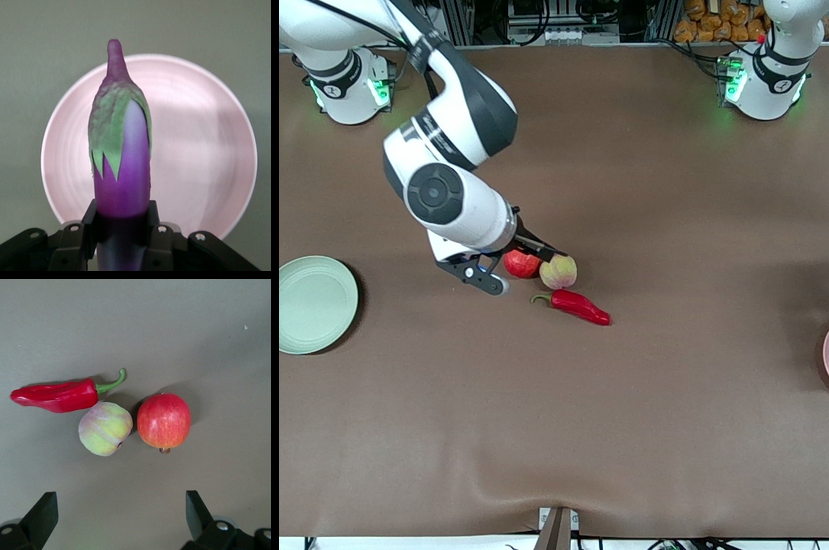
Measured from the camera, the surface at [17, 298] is 29.4 cm away.
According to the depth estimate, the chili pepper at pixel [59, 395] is 30.7 cm from the camera.
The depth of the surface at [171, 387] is 33.1 cm.
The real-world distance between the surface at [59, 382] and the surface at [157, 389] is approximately 15.2 cm.
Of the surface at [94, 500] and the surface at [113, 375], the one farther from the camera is the surface at [94, 500].
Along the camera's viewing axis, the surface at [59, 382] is 33.9 cm out.
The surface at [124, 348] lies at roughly 31.2 cm from the camera.
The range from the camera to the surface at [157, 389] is 33.4 cm.
